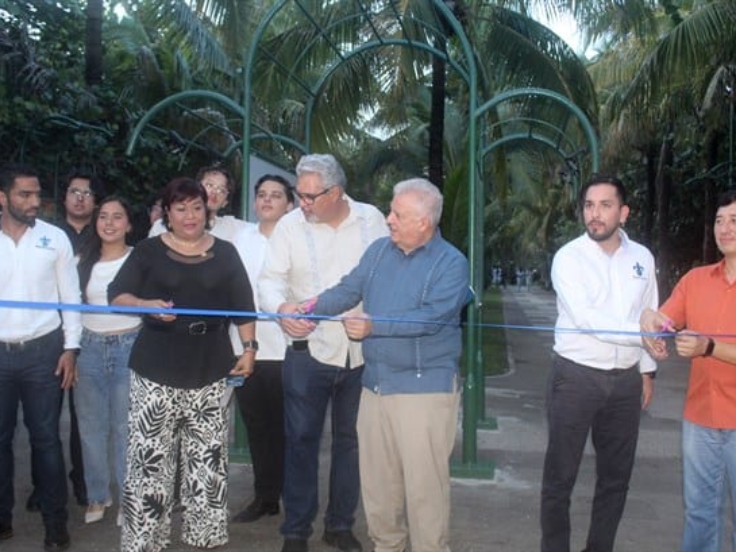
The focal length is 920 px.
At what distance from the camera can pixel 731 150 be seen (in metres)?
20.4

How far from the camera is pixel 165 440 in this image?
4.70 meters

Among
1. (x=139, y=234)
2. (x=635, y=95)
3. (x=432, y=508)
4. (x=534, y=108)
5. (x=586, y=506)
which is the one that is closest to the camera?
(x=432, y=508)

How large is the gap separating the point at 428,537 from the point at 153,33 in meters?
21.5

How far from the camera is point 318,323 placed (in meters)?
4.73

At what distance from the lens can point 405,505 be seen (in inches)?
175

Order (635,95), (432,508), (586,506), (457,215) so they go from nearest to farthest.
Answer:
(432,508), (586,506), (457,215), (635,95)

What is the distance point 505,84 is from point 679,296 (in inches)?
367

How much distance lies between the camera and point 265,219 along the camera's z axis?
225 inches

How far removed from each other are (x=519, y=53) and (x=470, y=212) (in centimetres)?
646

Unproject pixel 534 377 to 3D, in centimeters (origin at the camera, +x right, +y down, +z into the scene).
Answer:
(250, 152, 1390)

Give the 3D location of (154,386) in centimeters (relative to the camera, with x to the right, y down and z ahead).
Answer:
(-107, 55, 461)

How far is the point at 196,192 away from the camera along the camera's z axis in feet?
15.6

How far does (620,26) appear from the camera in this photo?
1333cm

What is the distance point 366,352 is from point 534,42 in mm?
9472

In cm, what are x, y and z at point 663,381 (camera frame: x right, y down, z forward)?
(428, 152, 1337)

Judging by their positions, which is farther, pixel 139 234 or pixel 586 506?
pixel 139 234

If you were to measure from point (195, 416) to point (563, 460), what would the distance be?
1.86 m

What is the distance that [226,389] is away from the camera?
16.1ft

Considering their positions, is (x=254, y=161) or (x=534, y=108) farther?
(x=534, y=108)

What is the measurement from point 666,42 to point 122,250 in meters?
12.3

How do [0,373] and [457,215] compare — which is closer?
[0,373]

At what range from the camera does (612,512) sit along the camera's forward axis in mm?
4592
